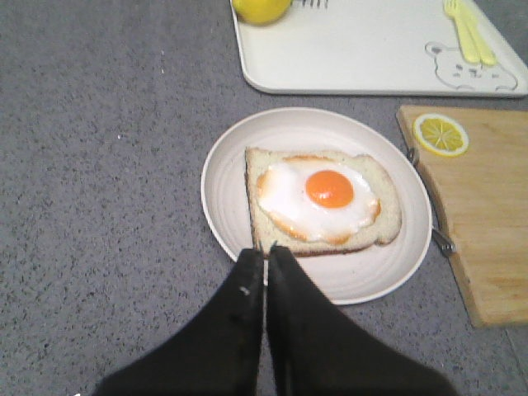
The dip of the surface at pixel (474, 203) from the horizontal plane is 2°.
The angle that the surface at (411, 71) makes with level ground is 0°.
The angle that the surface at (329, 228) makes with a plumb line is 84°.
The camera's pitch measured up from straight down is 34°.
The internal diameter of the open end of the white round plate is 7 inches.
